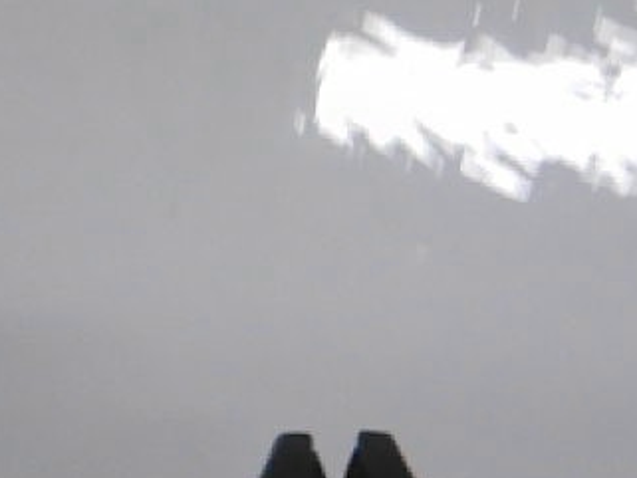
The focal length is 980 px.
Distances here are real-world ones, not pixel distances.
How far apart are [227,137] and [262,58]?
0.022 m

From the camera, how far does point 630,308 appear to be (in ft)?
0.821

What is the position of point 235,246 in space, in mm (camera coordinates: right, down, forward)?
(-20, 2, 240)

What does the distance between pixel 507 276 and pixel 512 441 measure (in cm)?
4.2

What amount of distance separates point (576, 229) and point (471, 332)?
0.124 ft

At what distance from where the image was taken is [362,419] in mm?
248

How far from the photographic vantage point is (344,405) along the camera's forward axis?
0.810 feet

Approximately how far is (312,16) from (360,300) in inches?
2.83

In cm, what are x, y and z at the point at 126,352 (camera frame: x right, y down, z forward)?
(-4.7, 2.8, 24.1)

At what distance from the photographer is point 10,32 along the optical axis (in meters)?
0.235

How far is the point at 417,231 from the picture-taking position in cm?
24.5

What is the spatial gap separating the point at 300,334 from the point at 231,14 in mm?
81

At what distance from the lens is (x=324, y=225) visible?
24.2 cm

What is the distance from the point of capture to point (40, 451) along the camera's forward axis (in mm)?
241

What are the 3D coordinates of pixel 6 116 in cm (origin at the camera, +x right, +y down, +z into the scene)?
(-7.4, -2.9, 23.5)

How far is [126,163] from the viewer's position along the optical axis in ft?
0.777

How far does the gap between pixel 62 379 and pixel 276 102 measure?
3.37 inches

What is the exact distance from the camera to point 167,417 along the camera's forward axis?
9.56 inches
